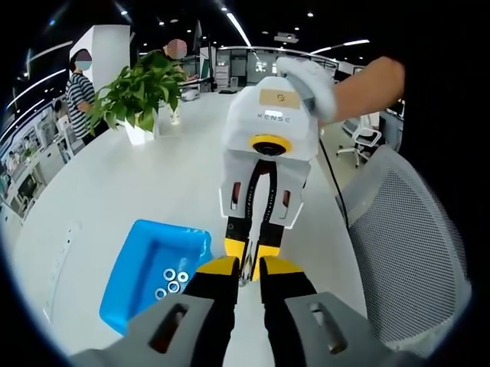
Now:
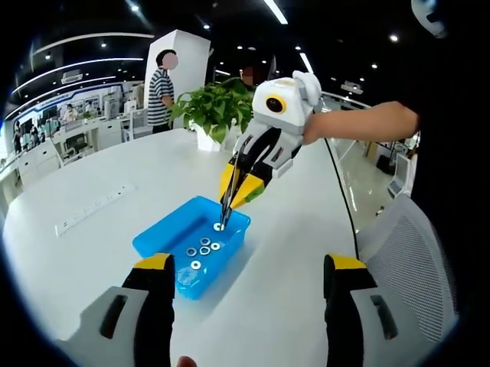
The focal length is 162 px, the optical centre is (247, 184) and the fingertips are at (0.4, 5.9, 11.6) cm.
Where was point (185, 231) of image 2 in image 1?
[144, 267]
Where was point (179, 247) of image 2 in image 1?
[146, 292]
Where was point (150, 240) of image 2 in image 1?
[114, 299]
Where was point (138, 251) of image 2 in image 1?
[108, 323]
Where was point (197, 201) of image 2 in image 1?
[141, 225]
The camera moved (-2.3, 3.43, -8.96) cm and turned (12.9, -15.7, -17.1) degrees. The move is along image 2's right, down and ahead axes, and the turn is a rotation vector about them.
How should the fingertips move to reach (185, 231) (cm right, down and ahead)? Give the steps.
Match in image 1: (144, 267)
Lens distortion: too large to triangulate
Estimated depth ≈ 28.3 cm
Right of the camera ≈ -11.8 cm
Down from the camera ≈ 9.0 cm
Offset = (right, down, depth) − fingertips = (-11.8, 9.0, 28.3) − (0.4, 5.9, 11.6) = (-12.2, 3.1, 16.7) cm
Between the fingers? no
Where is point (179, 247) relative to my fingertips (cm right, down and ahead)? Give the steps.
Match in image 1: (146, 292)
Lens distortion: too large to triangulate
Estimated depth ≈ 25.0 cm
Right of the camera ≈ -11.9 cm
Down from the camera ≈ 11.1 cm
Offset = (right, down, depth) − fingertips = (-11.9, 11.1, 25.0) − (0.4, 5.9, 11.6) = (-12.3, 5.2, 13.4) cm
Between the fingers? no
